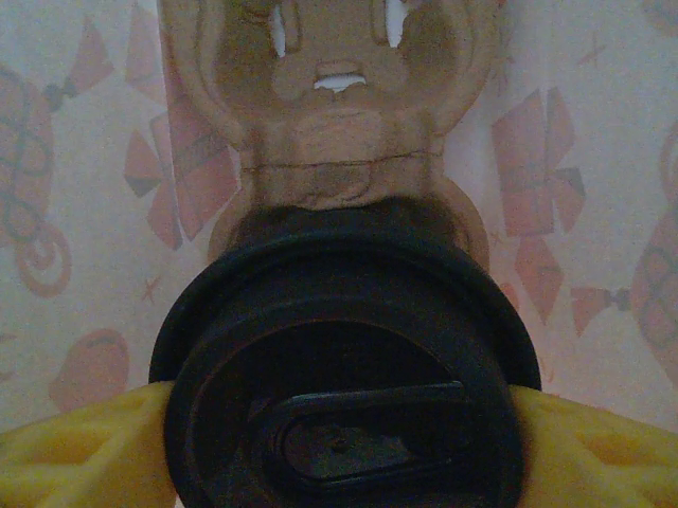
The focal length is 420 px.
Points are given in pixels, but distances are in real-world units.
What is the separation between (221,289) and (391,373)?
0.04 meters

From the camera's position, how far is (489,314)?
91 millimetres

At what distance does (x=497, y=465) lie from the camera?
0.247ft

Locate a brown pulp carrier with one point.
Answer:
(339, 148)

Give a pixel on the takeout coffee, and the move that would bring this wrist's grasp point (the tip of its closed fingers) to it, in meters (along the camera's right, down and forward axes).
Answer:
(344,402), offset (0.000, -0.004, -0.010)

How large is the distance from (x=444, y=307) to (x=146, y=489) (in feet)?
0.21

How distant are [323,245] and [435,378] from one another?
0.04 m

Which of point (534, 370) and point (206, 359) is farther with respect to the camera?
point (534, 370)

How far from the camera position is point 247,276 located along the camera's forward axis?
3.47 inches

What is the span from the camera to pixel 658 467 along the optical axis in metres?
0.06

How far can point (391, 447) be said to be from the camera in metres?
0.09

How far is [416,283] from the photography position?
0.272 ft

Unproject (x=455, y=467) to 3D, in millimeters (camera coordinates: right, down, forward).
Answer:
(23, 45, 84)

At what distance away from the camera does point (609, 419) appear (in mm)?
73

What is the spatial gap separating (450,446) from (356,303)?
3.9 cm

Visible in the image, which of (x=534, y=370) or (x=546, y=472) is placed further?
(x=534, y=370)

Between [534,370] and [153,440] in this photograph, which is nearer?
[153,440]

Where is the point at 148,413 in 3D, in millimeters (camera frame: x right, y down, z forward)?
(-36, 30, 76)

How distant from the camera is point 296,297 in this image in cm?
7.3
